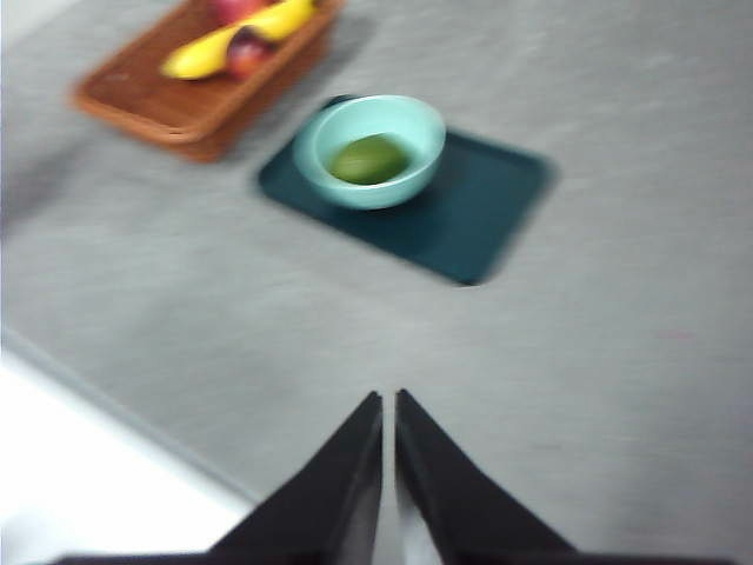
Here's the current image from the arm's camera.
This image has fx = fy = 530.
Prompt: Is the avocado more than 39 mm wide, edge to edge?
Response: Yes.

Prompt: What distance is the teal bowl from the camera at? Report lengths in millimeters.
Response: Depth: 501 mm.

Prompt: Which one is more distant from the lens: the banana or the dark tray seen at (459, 224)?
Response: The banana is farther.

